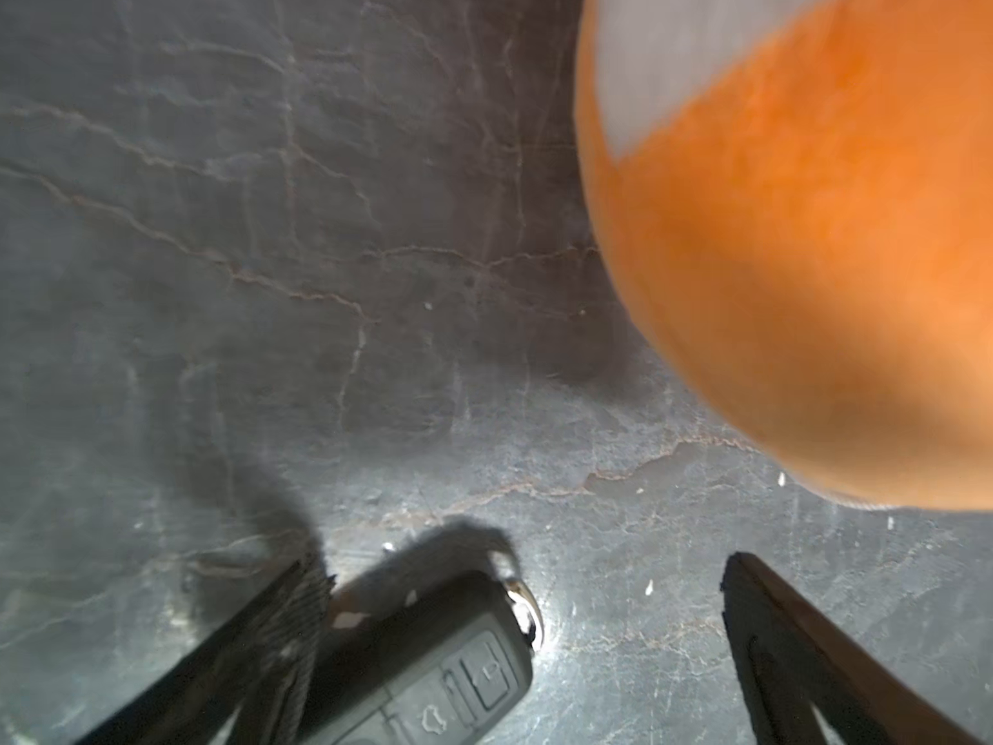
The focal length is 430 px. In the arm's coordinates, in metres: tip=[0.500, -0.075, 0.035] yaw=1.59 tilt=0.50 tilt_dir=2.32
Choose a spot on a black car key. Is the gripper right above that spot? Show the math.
Black car key: at (432, 676)
Spot straight below the gripper: (502, 548)
Gap right in the image ≈ -0.020 m
Gap up in the image ≈ -0.014 m
Image right, in the arm's axes = (cos(yaw), sin(yaw)) = (cos(1.59), sin(1.59)) = (-0.019, 1.000)
Image up, in the arm's axes = (-sin(yaw), cos(yaw)) = (-1.000, -0.019)
Move = gap right * image right + gap up * image up = -0.020 * (-0.019, 1.000) + (-0.014) * (-1.000, -0.019) = (0.014, -0.020) m
Goal = tip + move = (0.500, -0.075) + (0.014, -0.020) = (0.514, -0.095) m
Length of the move = sqrt(0.014^2 + (-0.020)^2) = 0.024 m
Lined up (within 0.02 m)? 0.024 >= 0.02, so no
